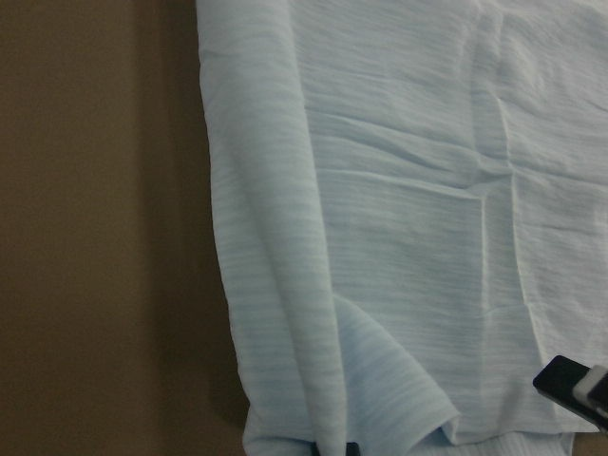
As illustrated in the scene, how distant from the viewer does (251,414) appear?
155 mm

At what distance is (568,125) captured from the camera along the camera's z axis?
0.961 ft

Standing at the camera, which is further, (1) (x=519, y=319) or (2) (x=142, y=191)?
(1) (x=519, y=319)

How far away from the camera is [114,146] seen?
7.24 inches

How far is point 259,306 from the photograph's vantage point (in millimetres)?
159

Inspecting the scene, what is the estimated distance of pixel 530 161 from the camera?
0.892 feet

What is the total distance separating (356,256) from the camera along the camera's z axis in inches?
8.38

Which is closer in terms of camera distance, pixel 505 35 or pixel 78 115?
pixel 78 115

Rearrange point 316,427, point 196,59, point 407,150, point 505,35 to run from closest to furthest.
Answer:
point 316,427
point 196,59
point 407,150
point 505,35

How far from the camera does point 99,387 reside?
168 mm

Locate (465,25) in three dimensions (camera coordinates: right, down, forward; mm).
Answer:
(97, -124, 267)

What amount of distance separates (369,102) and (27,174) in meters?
0.160

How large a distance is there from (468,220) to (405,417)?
0.411 feet

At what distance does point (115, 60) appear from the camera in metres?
0.189

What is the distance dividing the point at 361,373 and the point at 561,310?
0.165 metres

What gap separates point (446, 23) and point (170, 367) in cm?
24.0

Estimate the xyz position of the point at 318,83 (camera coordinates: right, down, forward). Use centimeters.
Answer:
(0.7, -7.3, 22.0)

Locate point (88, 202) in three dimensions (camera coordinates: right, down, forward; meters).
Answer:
(-0.086, -0.011, 0.177)

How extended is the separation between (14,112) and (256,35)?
0.329 ft

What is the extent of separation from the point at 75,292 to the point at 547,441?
0.252 m

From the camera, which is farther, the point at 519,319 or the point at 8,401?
the point at 519,319

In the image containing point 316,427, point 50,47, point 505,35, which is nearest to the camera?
point 316,427

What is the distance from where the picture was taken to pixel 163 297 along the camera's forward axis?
0.181 m
